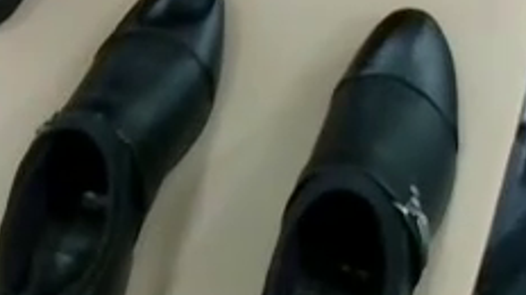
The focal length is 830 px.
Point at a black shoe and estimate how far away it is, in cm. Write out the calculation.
Pixel: (368, 200)
Edge pixels: (292, 192), (427, 246)
Size in pixels = sqrt((427 - 292)**2 + (246 - 192)**2) = 145 px
True size ~ 8.0 cm
Depth = focal length * true size / size in pixels = 830 * 8.0 / 145 = 45.8 cm
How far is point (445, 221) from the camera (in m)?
0.51
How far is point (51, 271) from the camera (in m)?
0.50
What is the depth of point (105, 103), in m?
0.48
